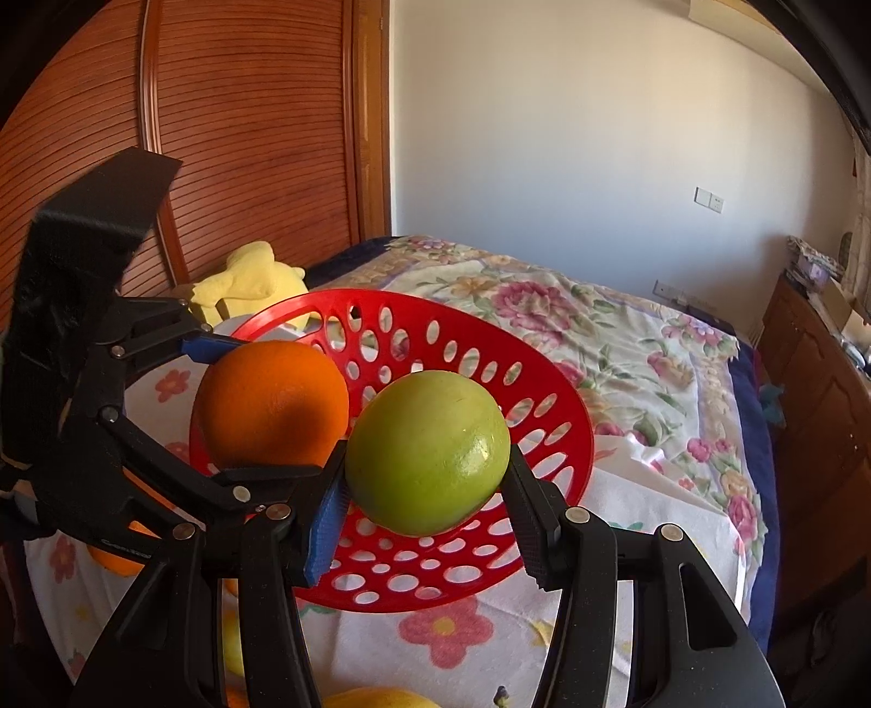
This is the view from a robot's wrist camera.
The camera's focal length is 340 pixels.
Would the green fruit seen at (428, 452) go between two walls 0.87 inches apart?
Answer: No.
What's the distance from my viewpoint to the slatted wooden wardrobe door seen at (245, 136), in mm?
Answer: About 657 millimeters.
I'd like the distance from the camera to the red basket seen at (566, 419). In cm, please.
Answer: About 18.8 centimeters.
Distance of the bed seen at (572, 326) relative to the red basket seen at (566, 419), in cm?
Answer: About 81.1 centimeters.
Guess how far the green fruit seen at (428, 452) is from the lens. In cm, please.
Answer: About 8.3 centimeters.
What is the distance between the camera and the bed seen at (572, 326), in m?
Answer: About 0.911 meters.
